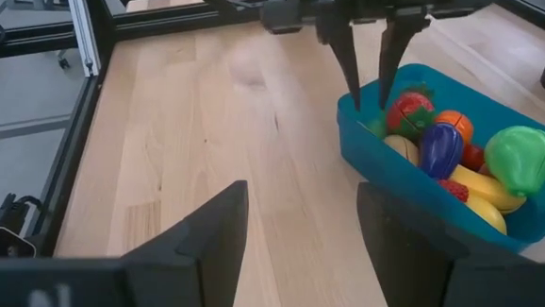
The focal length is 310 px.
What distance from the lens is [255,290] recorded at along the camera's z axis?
0.255 meters

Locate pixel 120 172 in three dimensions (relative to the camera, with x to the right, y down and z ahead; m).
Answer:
(-0.173, 0.021, 0.352)

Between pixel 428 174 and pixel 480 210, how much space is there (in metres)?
0.047

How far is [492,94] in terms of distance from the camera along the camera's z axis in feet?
1.316

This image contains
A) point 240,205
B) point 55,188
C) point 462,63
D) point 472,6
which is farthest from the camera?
point 462,63

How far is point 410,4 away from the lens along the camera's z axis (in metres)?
0.248

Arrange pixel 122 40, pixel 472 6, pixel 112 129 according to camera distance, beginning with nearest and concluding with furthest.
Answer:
pixel 472 6, pixel 112 129, pixel 122 40

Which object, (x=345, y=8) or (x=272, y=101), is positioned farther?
(x=272, y=101)

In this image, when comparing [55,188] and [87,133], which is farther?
[87,133]

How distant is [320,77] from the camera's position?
1.482 ft

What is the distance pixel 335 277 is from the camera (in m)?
0.257

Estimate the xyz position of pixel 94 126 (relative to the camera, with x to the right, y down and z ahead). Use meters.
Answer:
(-0.238, -0.037, 0.414)

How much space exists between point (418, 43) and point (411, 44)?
1.2 centimetres

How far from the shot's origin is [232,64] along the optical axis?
1.618 feet

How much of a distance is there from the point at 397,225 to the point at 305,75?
0.404 meters

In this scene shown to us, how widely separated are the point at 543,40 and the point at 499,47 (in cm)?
8.0

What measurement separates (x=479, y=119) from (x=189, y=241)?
1.094 feet

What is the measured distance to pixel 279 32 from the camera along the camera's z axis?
0.276 metres

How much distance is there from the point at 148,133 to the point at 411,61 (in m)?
0.398

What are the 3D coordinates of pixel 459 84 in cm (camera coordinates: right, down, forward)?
(19.1, -7.0, 30.8)

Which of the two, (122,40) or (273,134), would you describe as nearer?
(273,134)

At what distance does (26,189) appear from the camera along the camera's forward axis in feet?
1.170

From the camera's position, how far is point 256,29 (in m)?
0.572
